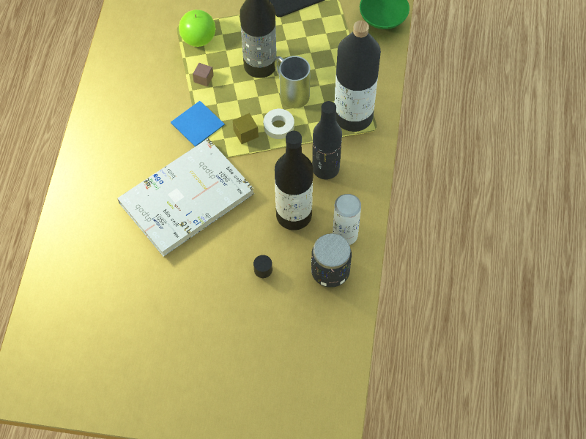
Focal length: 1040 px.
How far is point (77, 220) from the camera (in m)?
2.202
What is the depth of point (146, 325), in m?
2.088
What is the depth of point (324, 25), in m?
2.442
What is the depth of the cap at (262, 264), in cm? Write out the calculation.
Real size ≈ 4.6 cm
Edges: (262, 254), (262, 277)
Size in the image = 277 - 254 = 23 px
Distance = focal length × real size / size in the image = 1040 × 4.6 / 23 = 208.0 cm
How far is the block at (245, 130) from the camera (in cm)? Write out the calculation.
Real size ≈ 5.4 cm
Edges: (240, 117), (250, 140)
Size in the image = √((250 - 240)² + (140 - 117)²) = 25 px
Distance = focal length × real size / size in the image = 1040 × 5.4 / 25 = 224.6 cm
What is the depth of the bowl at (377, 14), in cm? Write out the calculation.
Real size ≈ 10.8 cm
Edges: (361, 14), (407, 14)
Size in the image = 407 - 361 = 46 px
Distance = focal length × real size / size in the image = 1040 × 10.8 / 46 = 244.2 cm
